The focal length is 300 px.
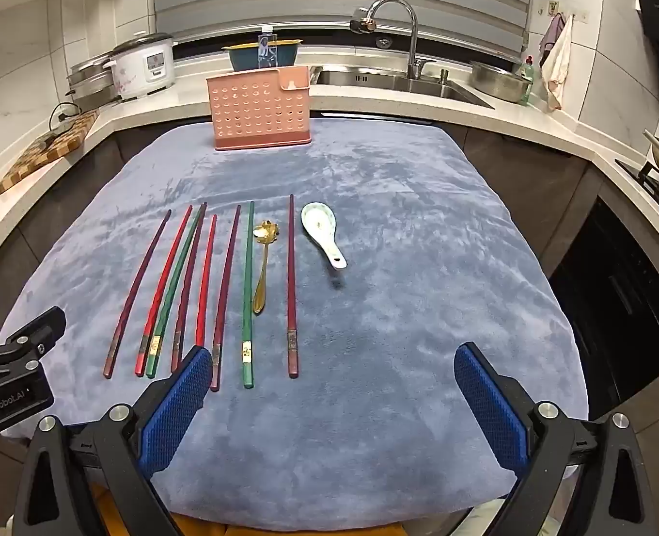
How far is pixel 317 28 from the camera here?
38.16 inches

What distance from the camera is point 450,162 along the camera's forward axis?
1.590 ft

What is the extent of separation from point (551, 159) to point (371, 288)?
86.1 centimetres

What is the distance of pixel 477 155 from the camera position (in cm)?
73.2

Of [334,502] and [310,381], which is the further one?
[310,381]

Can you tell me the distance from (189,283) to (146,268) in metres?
0.07

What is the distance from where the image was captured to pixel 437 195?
0.39 m

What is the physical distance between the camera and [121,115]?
2.091 feet

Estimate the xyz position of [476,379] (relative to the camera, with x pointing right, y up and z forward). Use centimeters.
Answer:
(5.0, -3.8, 8.9)

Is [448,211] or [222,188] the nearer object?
[448,211]

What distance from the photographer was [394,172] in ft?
1.41

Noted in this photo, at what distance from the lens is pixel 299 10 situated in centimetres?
88.1

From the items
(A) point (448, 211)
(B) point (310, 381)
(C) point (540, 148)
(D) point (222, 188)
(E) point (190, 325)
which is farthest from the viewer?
(C) point (540, 148)

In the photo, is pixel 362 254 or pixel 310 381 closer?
pixel 310 381

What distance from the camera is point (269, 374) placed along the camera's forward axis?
0.22 meters

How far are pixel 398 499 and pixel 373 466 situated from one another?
3.0 cm

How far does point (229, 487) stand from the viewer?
0.15 metres

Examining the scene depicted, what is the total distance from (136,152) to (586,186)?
1.47m

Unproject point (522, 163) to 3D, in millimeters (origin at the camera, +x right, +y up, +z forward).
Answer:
(581, 314, 731)

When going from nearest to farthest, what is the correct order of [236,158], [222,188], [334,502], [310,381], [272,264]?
1. [334,502]
2. [310,381]
3. [272,264]
4. [222,188]
5. [236,158]

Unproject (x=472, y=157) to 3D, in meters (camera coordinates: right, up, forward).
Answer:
(0.403, 0.311, 0.737)

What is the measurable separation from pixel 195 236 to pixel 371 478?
0.993ft

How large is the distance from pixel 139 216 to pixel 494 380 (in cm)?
44.1
